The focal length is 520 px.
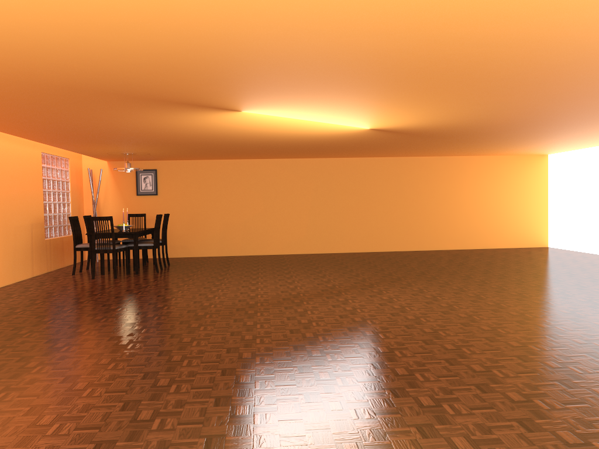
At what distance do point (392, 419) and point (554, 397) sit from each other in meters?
0.81

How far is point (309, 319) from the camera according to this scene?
13.4ft

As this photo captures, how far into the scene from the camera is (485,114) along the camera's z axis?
16.1ft

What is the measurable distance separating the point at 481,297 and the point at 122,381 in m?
3.39

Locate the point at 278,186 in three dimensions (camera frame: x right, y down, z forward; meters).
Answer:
(-0.37, -0.68, 9.26)

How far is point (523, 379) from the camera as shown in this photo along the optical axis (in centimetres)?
262

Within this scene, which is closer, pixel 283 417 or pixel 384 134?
pixel 283 417

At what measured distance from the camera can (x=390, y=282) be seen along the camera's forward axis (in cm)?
588

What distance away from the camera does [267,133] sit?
584cm

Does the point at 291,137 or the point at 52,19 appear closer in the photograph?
the point at 52,19

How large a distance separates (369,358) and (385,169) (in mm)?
6702

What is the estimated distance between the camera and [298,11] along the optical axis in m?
2.16

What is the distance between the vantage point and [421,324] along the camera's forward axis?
383 cm

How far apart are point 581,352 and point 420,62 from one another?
1.95 m

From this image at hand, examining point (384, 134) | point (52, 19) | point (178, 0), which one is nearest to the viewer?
point (178, 0)

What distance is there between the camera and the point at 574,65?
315 cm

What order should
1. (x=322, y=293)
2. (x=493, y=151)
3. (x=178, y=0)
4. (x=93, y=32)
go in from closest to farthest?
(x=178, y=0) → (x=93, y=32) → (x=322, y=293) → (x=493, y=151)

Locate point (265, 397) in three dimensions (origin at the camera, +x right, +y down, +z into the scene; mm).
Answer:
(-162, 820, 2460)

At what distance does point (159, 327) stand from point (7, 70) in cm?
200

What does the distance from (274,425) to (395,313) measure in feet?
7.49

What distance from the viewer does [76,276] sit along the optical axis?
696 centimetres

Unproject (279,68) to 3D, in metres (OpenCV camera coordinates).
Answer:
(-0.12, -0.92, 3.05)
